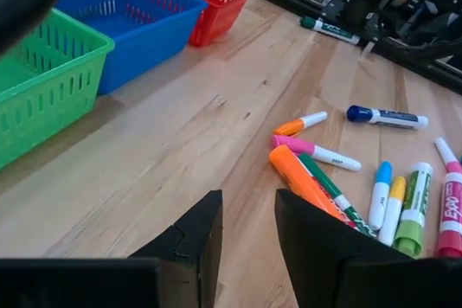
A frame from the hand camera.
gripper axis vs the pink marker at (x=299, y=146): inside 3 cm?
no
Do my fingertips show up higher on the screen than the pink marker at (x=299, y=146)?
no
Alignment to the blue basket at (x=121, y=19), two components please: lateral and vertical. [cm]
left: 13.0; up: 9.2
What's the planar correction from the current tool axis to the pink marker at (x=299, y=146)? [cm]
right: 5.4; down: 2.1
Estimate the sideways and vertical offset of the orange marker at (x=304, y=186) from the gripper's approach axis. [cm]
right: 4.7; down: 3.7
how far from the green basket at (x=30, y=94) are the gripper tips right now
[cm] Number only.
12.2
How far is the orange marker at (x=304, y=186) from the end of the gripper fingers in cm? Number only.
10.8
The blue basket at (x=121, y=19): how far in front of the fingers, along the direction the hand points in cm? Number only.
25.5
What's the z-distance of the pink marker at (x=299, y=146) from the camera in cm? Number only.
24.4
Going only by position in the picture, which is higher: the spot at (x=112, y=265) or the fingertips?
the fingertips
